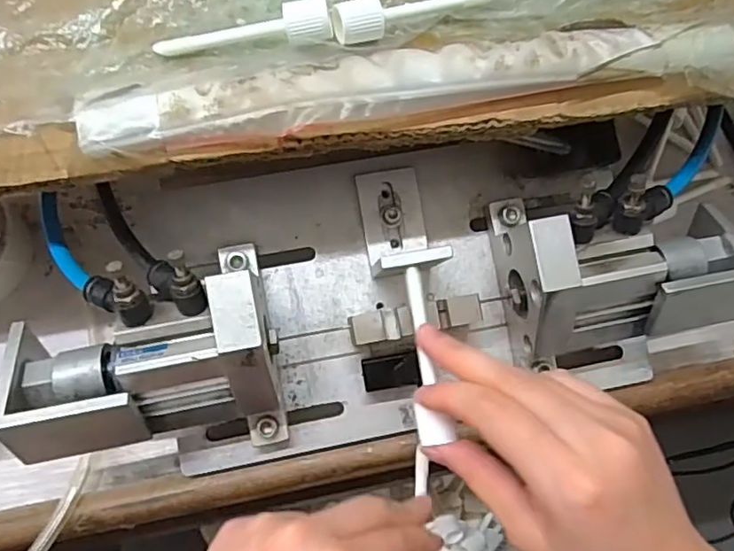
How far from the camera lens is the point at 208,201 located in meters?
0.360

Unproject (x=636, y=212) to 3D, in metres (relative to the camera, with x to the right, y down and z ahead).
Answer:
(0.134, -0.032, 0.298)

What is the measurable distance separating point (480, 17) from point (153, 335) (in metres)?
0.224

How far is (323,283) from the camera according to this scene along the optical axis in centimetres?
34.9

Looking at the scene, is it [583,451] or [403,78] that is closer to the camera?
[583,451]

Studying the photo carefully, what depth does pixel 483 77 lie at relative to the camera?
0.880 ft

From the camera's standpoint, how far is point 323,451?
344mm

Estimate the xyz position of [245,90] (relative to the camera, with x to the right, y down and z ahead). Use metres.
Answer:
(-0.052, -0.080, 0.263)

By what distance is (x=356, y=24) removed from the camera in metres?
0.275

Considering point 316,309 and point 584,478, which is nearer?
point 584,478

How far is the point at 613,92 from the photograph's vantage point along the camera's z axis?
0.915 feet

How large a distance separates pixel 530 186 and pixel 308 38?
0.164m

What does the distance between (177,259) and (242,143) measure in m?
0.059

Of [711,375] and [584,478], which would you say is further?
[711,375]

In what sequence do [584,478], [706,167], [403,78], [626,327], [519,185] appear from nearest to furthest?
[584,478], [403,78], [626,327], [519,185], [706,167]

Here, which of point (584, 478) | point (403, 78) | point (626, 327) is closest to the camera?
point (584, 478)

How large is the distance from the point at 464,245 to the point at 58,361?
0.225m

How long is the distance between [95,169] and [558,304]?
223 millimetres

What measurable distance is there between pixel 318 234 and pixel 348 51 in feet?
0.358

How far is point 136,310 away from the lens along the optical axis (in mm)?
285

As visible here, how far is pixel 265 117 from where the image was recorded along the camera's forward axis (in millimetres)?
258

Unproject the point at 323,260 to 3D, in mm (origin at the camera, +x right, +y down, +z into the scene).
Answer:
(-25, -8, 350)

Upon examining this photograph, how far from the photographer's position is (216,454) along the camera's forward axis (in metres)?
0.339
